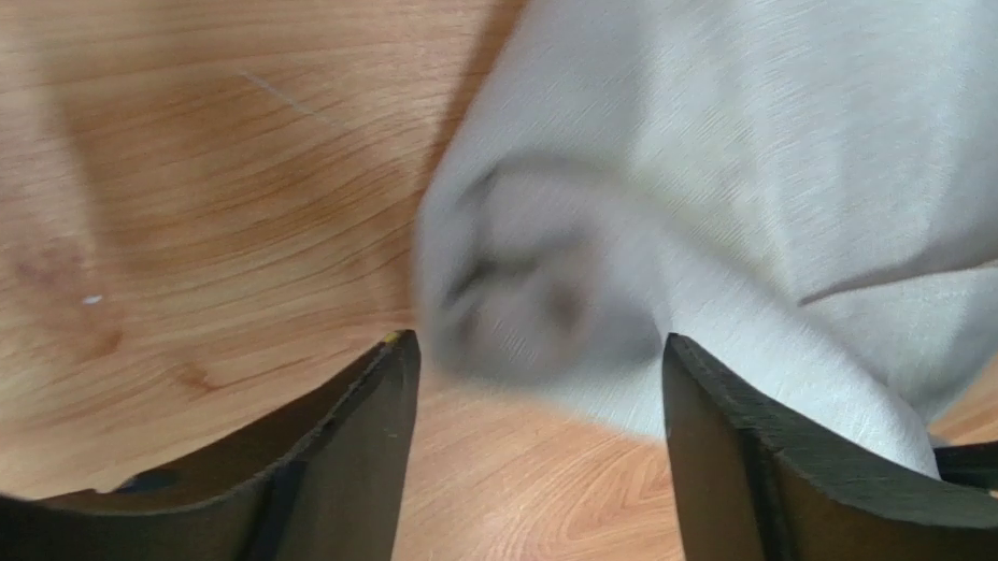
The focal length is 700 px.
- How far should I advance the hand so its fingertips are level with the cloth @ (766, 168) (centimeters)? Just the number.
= 6.6
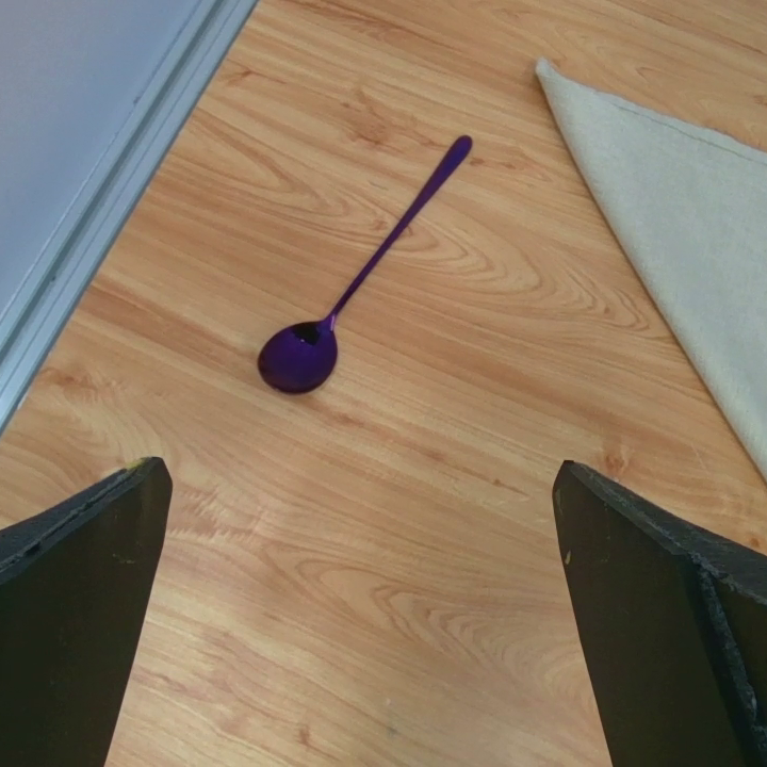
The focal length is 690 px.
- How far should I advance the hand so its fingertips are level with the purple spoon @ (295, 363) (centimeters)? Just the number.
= 17.1
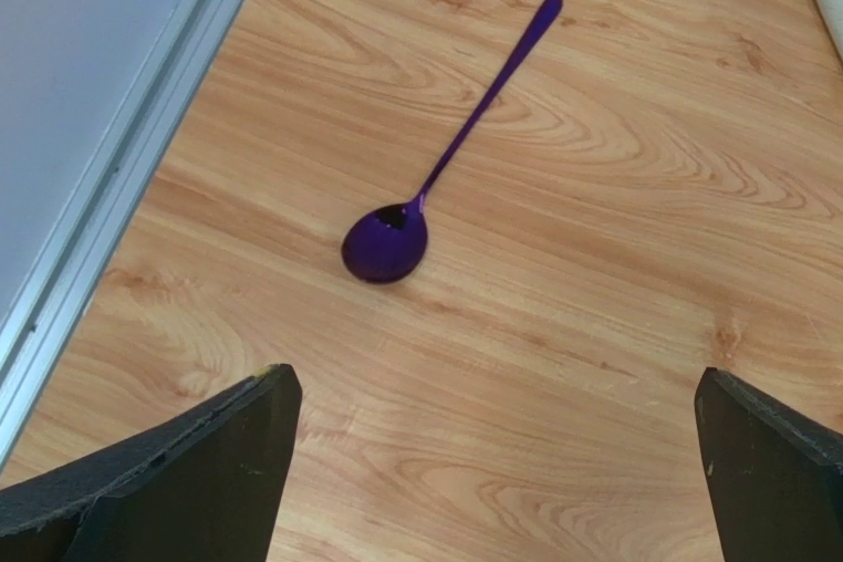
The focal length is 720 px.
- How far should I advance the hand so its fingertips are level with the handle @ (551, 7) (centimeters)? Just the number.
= 32.4
